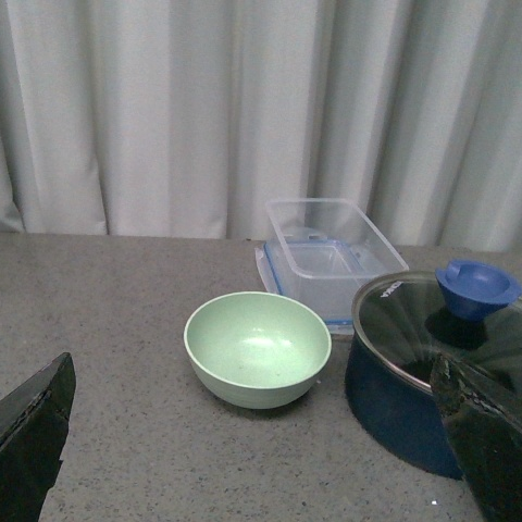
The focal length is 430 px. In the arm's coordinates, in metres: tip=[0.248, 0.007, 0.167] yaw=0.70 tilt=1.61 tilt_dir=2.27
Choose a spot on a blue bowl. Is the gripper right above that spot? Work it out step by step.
Blue bowl: pixel (475, 288)
Where the gripper would land: below the picture
Offset right in the picture ≈ 0.195 m
Offset up in the picture ≈ 0.206 m
Picture right, in the arm's axes = (cos(yaw), sin(yaw)) = (cos(0.70), sin(0.70)) = (0.765, 0.644)
Picture up, in the arm's axes = (-sin(yaw), cos(yaw)) = (-0.644, 0.765)
Move = offset right × picture right + offset up × picture up = 0.195 × (0.765, 0.644) + 0.206 × (-0.644, 0.765) = (0.017, 0.283) m
Goal = tip + move = (0.248, 0.007) + (0.017, 0.283) = (0.265, 0.290) m
Distance to move = √(0.017² + 0.283²) = 0.284 m
Lined up (within 0.02 m)? 0.284 ≥ 0.02, so no
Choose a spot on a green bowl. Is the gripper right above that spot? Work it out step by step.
Green bowl: pixel (258, 347)
Where the gripper would land: below the picture
Offset right in the picture ≈ 0.038 m
Offset up in the picture ≈ 0.282 m
Picture right, in the arm's axes = (cos(yaw), sin(yaw)) = (cos(0.70), sin(0.70)) = (0.765, 0.644)
Picture up, in the arm's axes = (-sin(yaw), cos(yaw)) = (-0.644, 0.765)
Move = offset right × picture right + offset up × picture up = 0.038 × (0.765, 0.644) + 0.282 × (-0.644, 0.765) = (-0.153, 0.240) m
Goal = tip + move = (0.248, 0.007) + (-0.153, 0.240) = (0.095, 0.247) m
Distance to move = √((-0.153)² + 0.240²) = 0.285 m
Lined up (within 0.02 m)? 0.285 ≥ 0.02, so no
